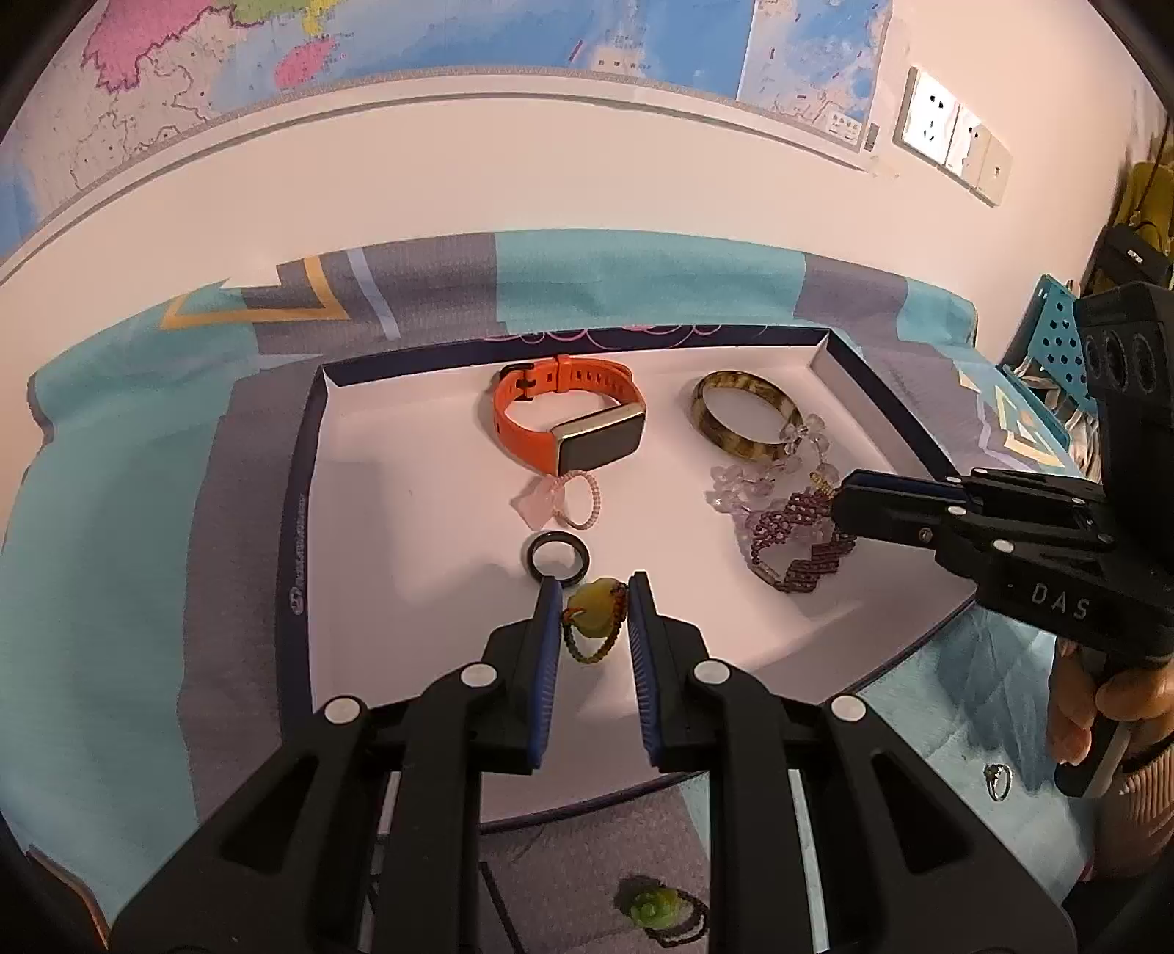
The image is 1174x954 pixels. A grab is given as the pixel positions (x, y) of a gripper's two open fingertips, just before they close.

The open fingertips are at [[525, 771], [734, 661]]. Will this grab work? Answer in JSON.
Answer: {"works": false, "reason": "finger_hits_object"}

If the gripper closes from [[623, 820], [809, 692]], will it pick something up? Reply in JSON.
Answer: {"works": false, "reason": "finger_hits_object"}

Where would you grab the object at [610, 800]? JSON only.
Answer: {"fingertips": [[565, 762], [592, 843]]}

